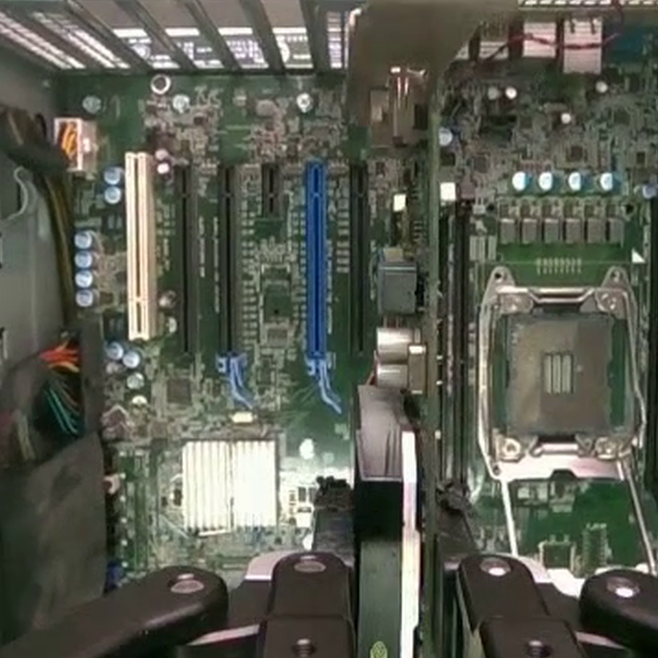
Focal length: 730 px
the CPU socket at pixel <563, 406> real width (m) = 0.077
